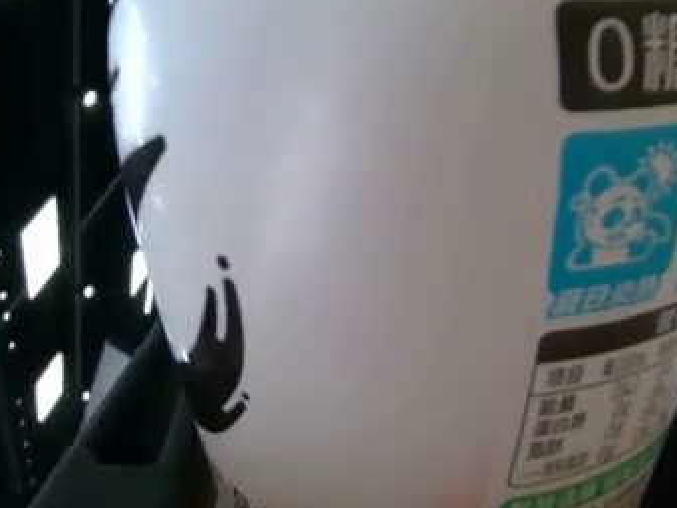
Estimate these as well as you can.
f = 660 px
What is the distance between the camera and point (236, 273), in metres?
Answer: Around 0.063 metres
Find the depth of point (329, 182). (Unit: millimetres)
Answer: Around 56 millimetres
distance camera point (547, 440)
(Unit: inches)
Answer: Around 2.6 inches
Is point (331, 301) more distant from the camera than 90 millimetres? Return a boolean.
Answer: False
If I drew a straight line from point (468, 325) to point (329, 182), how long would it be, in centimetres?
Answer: Around 1.8 centimetres
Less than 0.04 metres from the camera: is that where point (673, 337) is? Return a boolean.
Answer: False
